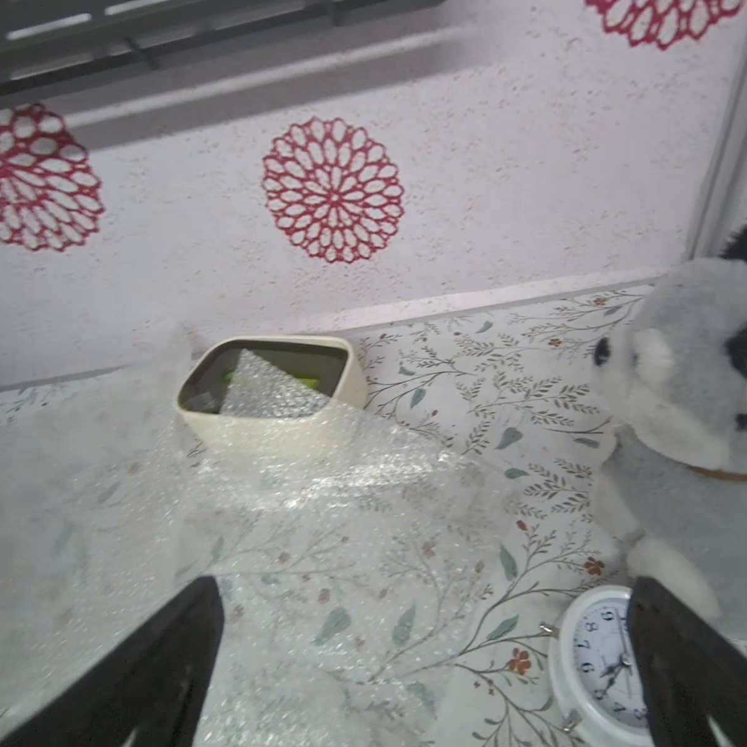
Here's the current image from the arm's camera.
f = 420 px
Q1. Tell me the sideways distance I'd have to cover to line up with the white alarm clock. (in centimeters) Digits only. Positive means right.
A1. +10.6

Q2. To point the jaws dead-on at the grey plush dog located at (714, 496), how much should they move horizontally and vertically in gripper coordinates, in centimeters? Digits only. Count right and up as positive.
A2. (+16.7, -8.4)

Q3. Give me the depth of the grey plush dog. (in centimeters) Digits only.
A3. 24.3

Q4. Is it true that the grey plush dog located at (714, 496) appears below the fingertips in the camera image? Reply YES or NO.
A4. NO

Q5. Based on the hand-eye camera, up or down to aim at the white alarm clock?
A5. down

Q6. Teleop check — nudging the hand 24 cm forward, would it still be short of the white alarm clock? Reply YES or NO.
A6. NO

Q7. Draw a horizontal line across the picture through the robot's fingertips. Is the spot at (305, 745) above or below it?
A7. below

